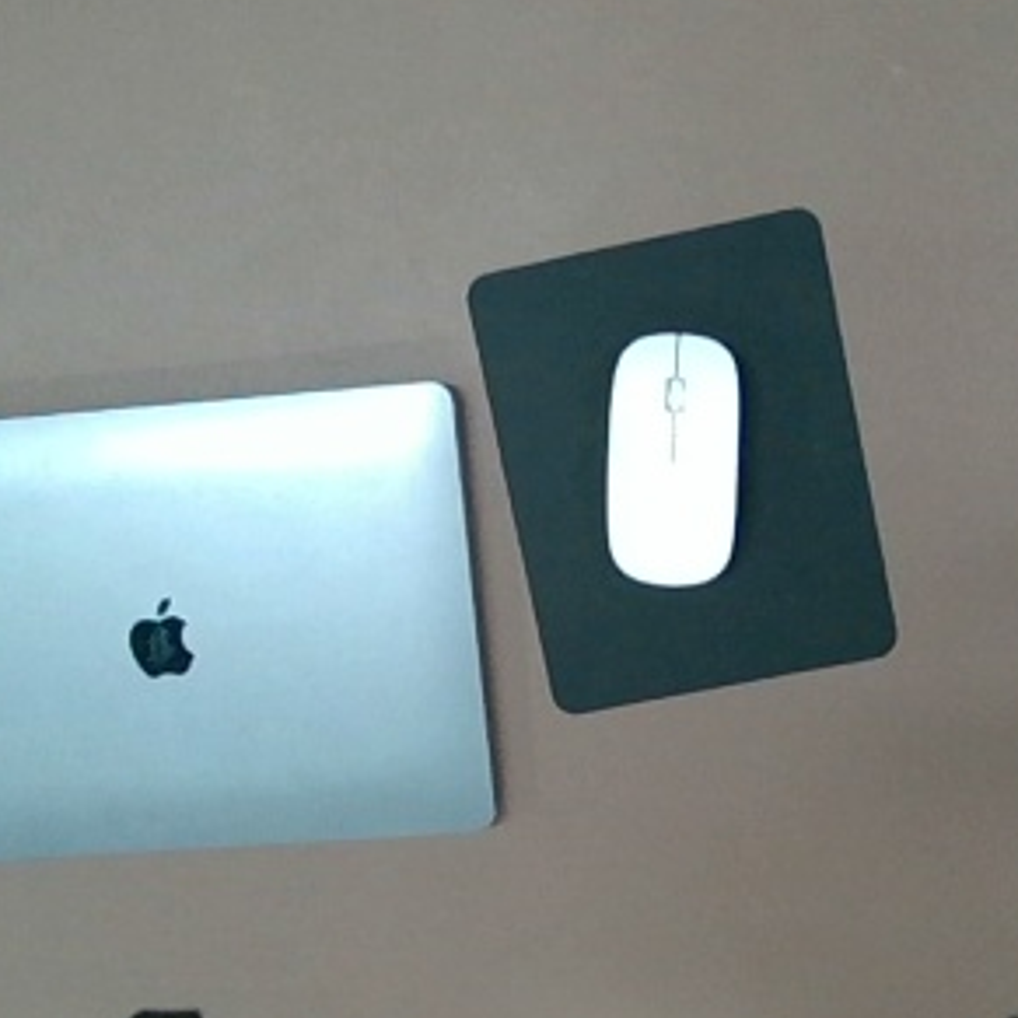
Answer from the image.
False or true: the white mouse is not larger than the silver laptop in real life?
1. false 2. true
2.
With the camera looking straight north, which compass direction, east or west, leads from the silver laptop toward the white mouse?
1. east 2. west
1.
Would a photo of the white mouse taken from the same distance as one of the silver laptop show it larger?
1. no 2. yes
1.
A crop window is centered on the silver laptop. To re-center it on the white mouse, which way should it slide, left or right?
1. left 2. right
2.
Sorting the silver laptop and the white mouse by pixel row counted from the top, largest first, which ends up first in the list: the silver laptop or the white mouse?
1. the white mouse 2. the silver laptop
2.
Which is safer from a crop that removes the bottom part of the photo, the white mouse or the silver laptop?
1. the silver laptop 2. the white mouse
2.
